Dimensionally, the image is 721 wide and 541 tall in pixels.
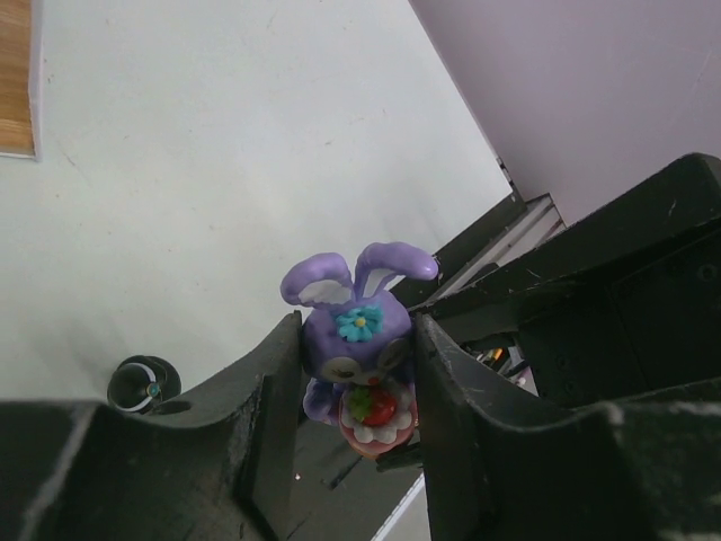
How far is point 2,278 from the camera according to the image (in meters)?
0.273

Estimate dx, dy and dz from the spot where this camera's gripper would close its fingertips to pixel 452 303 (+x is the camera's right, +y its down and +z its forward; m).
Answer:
(0.033, -0.007, 0.007)

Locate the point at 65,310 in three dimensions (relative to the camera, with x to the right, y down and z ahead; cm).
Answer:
(-19.7, 2.4, 28.8)

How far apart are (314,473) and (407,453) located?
23.3 cm

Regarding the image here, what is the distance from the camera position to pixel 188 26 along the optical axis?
1.305 feet

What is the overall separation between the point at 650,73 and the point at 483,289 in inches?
21.64

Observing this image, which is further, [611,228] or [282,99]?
[282,99]

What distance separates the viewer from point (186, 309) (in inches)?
13.13

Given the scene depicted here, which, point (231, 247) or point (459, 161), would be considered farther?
point (459, 161)

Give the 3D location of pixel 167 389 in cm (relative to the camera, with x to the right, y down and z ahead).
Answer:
(-13.2, 7.7, 29.2)

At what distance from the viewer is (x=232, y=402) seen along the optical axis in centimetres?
7.7

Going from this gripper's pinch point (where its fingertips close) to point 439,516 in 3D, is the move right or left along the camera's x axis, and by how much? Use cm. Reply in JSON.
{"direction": "right", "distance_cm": 1.8}

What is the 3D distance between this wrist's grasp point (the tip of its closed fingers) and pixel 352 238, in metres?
0.302

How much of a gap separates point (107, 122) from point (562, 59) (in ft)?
1.813

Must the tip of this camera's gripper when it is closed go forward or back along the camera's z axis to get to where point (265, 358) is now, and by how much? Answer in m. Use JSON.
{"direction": "back", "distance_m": 0.046}

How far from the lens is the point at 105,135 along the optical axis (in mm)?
331

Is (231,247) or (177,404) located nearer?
(177,404)

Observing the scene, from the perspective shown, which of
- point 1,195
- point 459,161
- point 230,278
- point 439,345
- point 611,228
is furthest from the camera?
point 459,161

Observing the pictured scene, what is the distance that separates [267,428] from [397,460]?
3.59 inches

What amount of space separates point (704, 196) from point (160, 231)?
331 mm

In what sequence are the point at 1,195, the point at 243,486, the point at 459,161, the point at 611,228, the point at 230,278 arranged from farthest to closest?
the point at 459,161, the point at 230,278, the point at 1,195, the point at 611,228, the point at 243,486

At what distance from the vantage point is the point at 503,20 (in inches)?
23.91

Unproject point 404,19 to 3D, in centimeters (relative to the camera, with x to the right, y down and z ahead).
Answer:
(5.6, -34.8, 59.9)

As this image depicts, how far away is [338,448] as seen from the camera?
1.232 ft

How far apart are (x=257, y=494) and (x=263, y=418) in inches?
0.48

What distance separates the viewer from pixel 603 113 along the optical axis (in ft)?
1.918

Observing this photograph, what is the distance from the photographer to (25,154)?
0.294 meters
